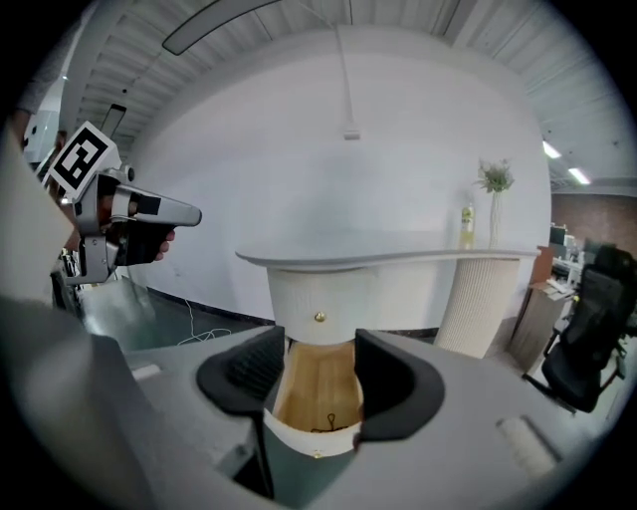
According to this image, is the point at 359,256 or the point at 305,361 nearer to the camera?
the point at 359,256

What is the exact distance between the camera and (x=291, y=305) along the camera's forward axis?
1.271ft

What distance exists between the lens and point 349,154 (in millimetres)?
752

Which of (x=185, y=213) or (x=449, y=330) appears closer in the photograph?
(x=185, y=213)

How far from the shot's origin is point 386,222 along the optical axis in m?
0.80

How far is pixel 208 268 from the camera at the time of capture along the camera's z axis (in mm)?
1125

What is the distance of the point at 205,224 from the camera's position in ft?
3.39

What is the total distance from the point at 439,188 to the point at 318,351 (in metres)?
1.04

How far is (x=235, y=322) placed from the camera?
1.17m

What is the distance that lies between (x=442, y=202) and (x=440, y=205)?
0.02 metres

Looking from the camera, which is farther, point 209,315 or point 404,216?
point 209,315

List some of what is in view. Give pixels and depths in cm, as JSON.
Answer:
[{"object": "drawer", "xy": [317, 393], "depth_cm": 38.7}]

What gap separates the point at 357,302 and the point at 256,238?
82.5 cm

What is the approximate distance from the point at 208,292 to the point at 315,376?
1263 millimetres

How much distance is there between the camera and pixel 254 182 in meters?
0.89

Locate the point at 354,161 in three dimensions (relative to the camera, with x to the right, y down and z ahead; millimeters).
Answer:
(194, -525, 758)

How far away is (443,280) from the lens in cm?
81.1

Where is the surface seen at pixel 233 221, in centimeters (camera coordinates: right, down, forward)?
(-62.1, -23.9, 97.7)
